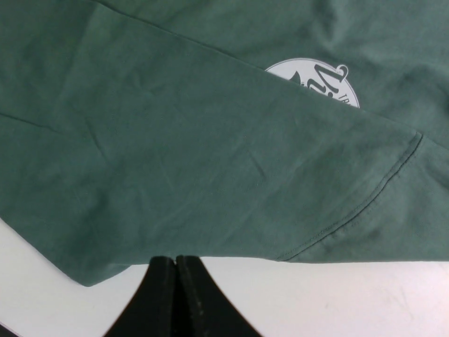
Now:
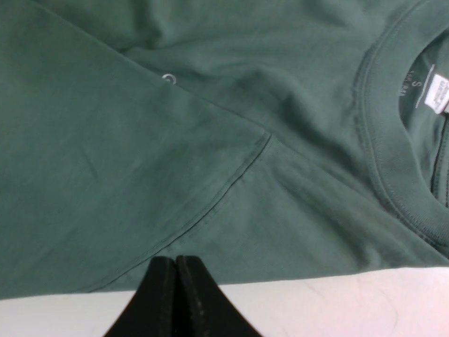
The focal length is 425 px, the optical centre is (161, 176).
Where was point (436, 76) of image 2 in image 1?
out of view
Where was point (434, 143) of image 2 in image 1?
out of view
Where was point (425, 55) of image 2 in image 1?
out of view
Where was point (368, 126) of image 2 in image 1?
out of view
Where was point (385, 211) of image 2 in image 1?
out of view
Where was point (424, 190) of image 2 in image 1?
out of view
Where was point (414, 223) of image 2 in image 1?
out of view
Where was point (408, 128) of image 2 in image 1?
out of view
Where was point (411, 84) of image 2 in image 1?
out of view
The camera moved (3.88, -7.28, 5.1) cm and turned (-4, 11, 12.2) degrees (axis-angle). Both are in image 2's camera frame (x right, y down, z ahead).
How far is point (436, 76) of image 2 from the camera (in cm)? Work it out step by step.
Same point in image 1: out of view, so can't triangulate
Estimated depth ≈ 26.9 cm
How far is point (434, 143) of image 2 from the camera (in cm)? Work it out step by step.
Same point in image 1: out of view, so can't triangulate
Estimated depth ≈ 27.3 cm
